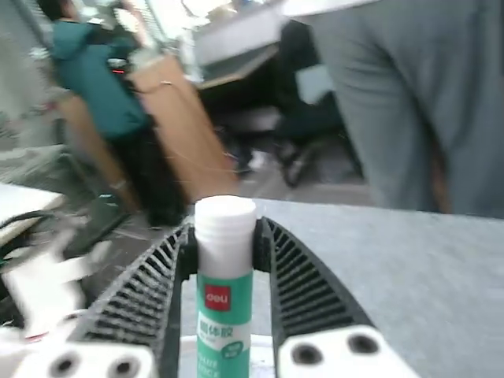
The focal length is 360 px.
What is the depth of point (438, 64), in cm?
59.4
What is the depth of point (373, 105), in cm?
68.4
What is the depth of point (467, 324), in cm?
35.6
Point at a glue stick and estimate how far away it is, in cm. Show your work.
Pixel: (224, 267)
Edge pixels: (197, 286), (252, 286)
Size in pixels = 252 - 197 = 55 px
True size: about 2.0 cm
Depth = focal length * true size / size in pixels = 360 * 2.0 / 55 = 13.1 cm
